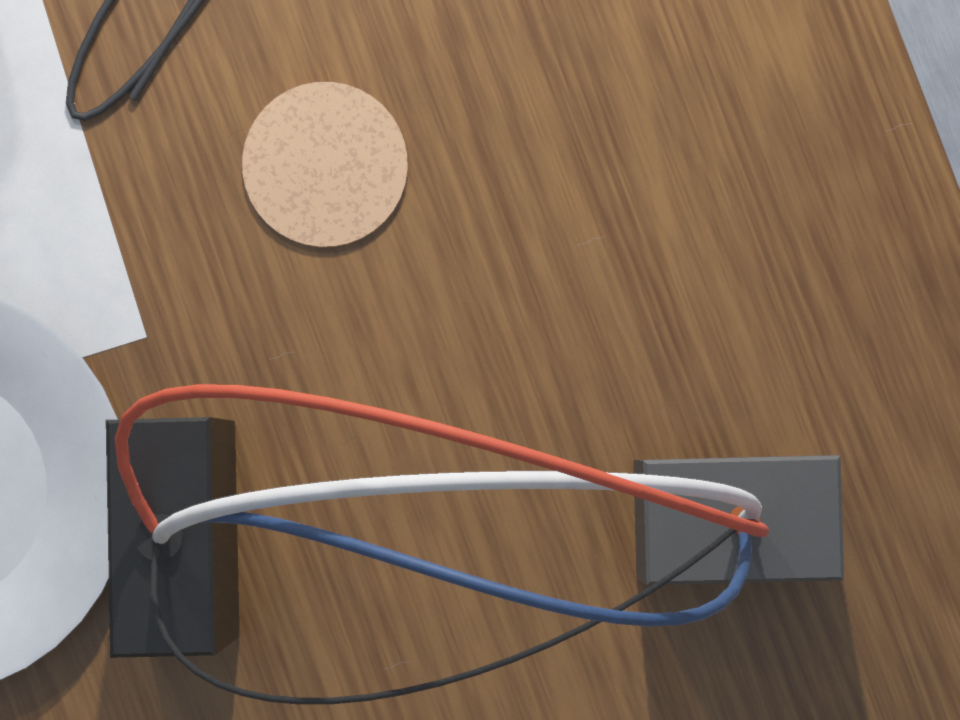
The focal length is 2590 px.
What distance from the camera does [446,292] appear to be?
1458mm

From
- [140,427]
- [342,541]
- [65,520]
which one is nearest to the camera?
[342,541]

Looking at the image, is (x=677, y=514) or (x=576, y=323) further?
(x=576, y=323)

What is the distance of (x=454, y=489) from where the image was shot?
1.201m

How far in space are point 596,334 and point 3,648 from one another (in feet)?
1.224

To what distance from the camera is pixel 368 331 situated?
1.457 metres

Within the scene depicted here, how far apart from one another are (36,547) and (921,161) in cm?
54.2

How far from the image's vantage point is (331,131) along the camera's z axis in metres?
1.457

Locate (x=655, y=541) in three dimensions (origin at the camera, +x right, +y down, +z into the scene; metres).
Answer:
(0.092, 0.095, 1.363)

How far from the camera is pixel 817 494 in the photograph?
1.364 metres

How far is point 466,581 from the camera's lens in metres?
1.159

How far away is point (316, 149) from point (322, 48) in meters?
0.058

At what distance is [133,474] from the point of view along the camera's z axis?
128.9cm

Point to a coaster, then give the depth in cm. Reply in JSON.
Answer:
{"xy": [324, 164], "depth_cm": 145.7}

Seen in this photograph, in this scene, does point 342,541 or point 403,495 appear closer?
point 342,541

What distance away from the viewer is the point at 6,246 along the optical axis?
145.8 cm

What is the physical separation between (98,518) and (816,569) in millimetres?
396

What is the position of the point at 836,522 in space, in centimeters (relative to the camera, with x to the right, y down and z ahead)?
(18.8, 8.5, 136.3)
